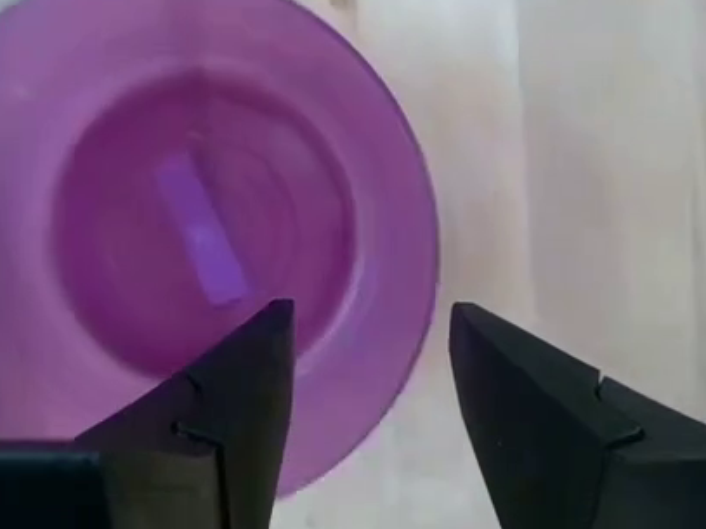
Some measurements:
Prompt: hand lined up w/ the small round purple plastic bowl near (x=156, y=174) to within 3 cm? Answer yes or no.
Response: no

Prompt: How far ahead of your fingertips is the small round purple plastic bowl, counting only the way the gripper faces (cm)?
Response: Along the gripper's pointing direction, the small round purple plastic bowl lies ahead of the fingertips by 6.2 cm.

